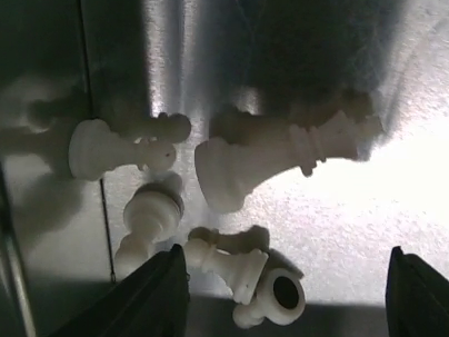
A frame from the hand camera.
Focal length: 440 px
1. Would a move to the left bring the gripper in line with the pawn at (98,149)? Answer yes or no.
yes
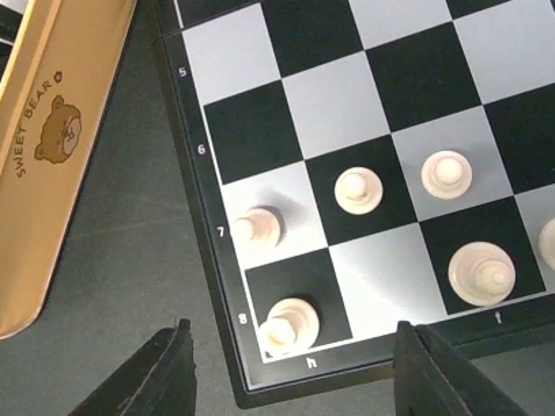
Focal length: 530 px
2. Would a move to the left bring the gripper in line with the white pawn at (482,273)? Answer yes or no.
no
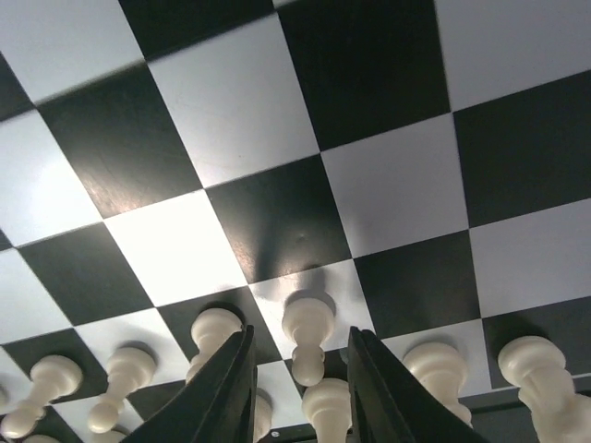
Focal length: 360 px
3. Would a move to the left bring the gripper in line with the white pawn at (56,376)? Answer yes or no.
yes
